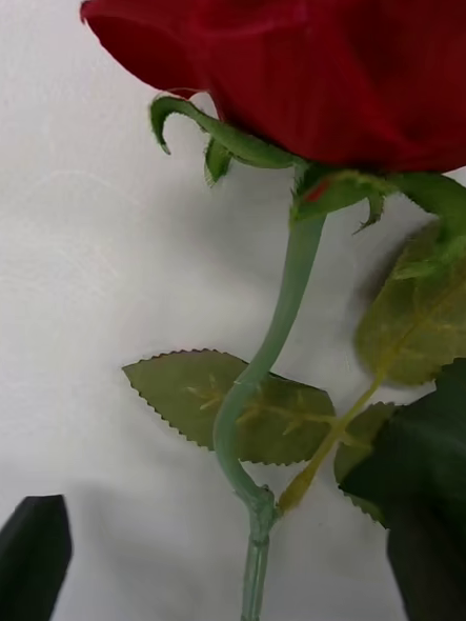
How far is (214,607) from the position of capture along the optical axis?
13.9 centimetres

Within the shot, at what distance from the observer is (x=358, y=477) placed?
4.94 inches

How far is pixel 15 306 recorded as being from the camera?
0.391 ft

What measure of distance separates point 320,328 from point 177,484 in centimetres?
6.7

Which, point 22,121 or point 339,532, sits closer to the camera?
point 22,121

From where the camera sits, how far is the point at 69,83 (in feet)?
0.364

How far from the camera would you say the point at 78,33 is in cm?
10.9

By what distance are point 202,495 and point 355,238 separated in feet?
0.307

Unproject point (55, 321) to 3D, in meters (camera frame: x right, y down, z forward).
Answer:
(-0.052, 0.003, 0.121)

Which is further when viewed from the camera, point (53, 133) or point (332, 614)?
point (332, 614)

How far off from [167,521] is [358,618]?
7.6 cm

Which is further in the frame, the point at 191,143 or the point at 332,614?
the point at 332,614

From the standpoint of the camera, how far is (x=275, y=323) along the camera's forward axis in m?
0.125

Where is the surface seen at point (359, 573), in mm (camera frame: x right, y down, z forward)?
(43, 90, 141)

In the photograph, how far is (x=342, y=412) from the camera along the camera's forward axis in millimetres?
131

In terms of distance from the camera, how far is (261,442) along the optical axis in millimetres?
124

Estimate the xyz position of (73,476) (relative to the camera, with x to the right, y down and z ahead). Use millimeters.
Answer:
(-50, 52, 128)

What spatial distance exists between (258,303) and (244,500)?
0.206 feet

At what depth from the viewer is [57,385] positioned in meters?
0.124

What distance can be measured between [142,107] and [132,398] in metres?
0.084

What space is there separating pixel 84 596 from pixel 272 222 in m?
0.134
